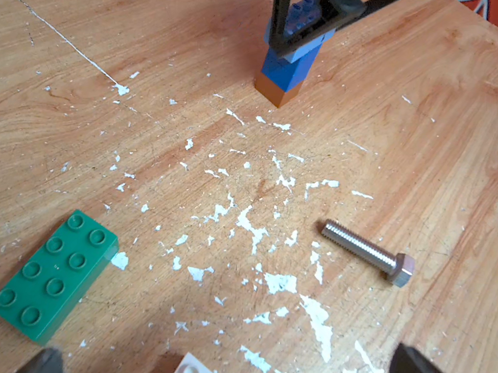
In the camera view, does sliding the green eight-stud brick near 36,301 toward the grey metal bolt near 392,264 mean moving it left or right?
Right.
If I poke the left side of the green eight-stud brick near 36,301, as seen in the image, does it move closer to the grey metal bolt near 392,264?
Yes.
